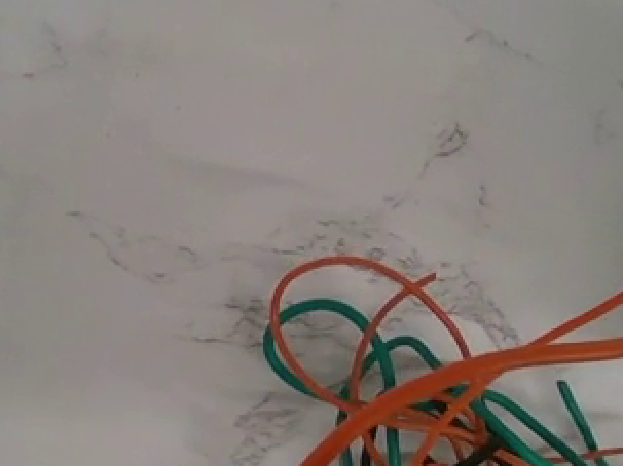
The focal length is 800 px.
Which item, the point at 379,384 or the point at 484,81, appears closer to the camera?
the point at 379,384

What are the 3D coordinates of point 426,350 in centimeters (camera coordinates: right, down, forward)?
(3.3, 3.4, 23.1)

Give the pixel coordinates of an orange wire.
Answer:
(564, 337)

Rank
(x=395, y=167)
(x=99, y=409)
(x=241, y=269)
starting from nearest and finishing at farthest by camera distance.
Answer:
(x=99, y=409) < (x=241, y=269) < (x=395, y=167)

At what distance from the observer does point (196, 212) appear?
21.5 cm

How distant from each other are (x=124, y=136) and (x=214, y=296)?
4.9cm

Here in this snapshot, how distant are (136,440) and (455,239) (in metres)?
0.11

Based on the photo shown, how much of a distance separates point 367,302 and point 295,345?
0.03 meters

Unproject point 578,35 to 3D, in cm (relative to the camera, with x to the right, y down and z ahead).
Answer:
(8.8, -6.5, 27.6)

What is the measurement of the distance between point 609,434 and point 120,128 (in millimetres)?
175

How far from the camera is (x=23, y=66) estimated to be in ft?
0.67

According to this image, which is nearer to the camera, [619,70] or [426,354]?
[426,354]

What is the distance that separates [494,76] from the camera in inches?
10.25

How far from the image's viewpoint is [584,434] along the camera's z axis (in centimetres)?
24.7

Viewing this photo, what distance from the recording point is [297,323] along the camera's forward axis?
22.1 cm

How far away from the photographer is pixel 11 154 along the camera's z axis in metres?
0.20

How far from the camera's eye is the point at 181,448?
20.3cm

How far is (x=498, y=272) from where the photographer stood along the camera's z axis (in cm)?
24.9
